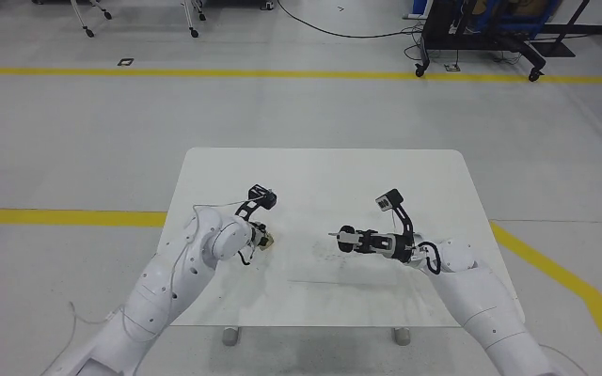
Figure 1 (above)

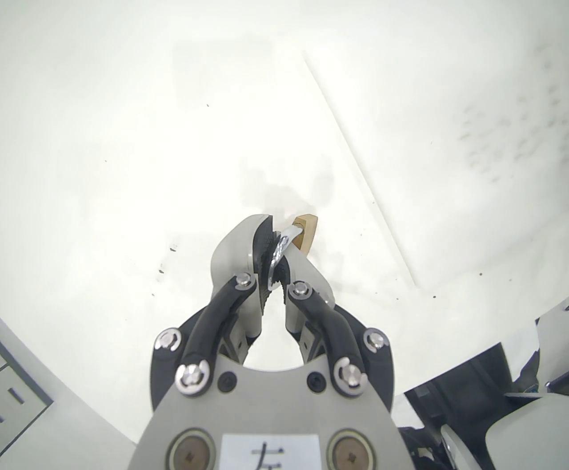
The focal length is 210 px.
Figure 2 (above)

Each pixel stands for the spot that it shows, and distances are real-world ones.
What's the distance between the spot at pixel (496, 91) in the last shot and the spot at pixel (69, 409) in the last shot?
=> approx 2.225 metres
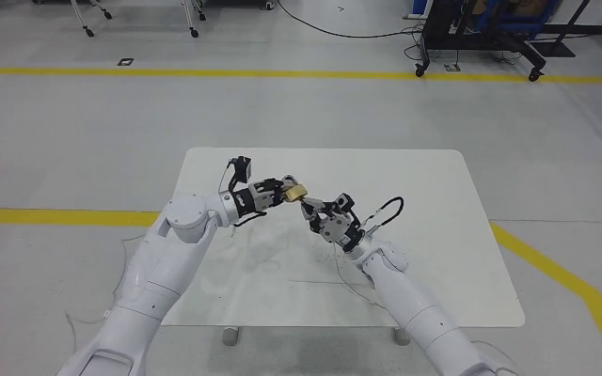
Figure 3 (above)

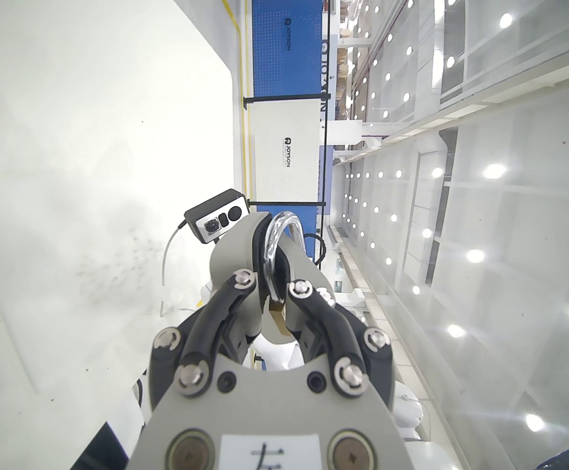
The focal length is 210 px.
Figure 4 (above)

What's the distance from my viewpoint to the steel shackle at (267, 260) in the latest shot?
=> It's 0.111 metres away.
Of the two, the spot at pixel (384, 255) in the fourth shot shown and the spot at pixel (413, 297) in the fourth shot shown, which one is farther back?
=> The spot at pixel (384, 255) in the fourth shot shown is deeper.
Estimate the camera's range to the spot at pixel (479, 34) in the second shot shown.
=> It's 0.123 metres away.
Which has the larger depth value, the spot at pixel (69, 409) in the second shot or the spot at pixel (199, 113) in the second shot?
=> That would be the spot at pixel (69, 409) in the second shot.
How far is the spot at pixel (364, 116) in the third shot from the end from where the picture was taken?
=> About 0.142 metres from the camera.
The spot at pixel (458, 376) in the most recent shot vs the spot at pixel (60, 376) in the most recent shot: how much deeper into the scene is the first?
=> Close to 3.690 metres.
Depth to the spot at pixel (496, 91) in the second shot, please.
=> Somewhere near 0.132 metres.
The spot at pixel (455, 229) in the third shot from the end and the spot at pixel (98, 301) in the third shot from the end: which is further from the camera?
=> The more distant is the spot at pixel (98, 301) in the third shot from the end.
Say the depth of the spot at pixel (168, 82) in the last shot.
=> I'd say 0.333 metres.
